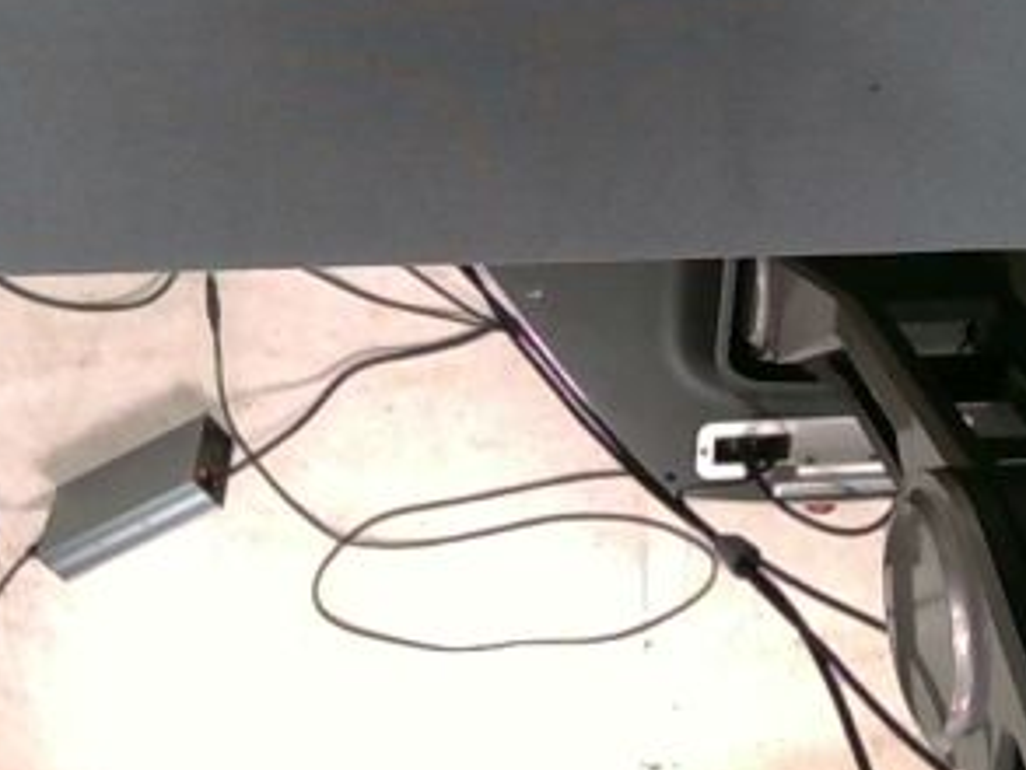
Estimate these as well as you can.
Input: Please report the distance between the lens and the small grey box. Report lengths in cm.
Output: 135cm
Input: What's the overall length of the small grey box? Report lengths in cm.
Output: 22cm
